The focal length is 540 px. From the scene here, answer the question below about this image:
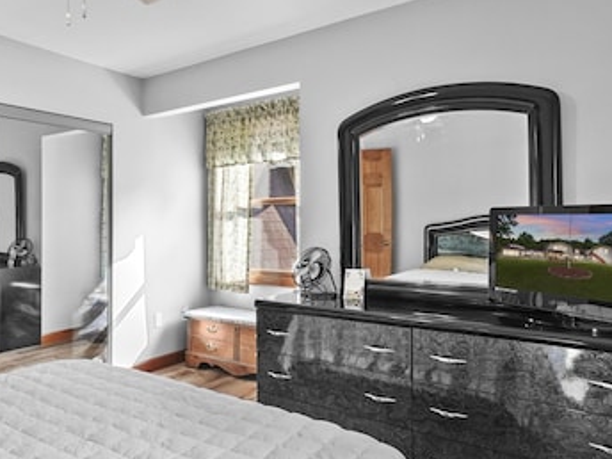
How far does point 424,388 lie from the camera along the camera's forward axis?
248 cm

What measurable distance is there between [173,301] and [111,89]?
1.84 m

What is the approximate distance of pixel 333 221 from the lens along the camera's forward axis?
340 cm

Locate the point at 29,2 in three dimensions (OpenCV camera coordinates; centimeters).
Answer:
(-151, -124, 276)

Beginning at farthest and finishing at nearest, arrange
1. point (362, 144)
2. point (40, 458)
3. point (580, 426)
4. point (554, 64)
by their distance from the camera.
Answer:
point (362, 144) > point (554, 64) > point (580, 426) > point (40, 458)

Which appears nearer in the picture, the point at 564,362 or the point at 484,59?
the point at 564,362

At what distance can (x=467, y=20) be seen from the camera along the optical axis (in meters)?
2.94

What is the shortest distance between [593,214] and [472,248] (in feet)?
2.24

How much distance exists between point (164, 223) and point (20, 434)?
3073mm

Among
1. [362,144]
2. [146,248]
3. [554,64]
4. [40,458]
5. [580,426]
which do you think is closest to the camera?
[40,458]

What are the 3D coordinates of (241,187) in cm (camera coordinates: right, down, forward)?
(-59, -37, 471)

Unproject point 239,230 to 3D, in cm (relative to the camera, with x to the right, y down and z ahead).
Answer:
(-61, 1, 472)

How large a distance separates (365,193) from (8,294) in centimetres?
238

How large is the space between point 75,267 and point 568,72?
324cm

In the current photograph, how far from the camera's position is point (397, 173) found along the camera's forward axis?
312 centimetres

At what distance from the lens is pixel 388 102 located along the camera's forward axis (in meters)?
3.12

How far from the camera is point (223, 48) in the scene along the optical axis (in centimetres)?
371

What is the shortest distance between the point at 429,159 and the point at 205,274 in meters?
2.61

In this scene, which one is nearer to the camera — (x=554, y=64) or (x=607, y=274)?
(x=607, y=274)

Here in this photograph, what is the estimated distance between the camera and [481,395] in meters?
2.35

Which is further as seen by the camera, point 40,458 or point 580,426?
point 580,426

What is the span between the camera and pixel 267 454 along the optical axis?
56.8 inches

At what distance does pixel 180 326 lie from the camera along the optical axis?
15.3 ft
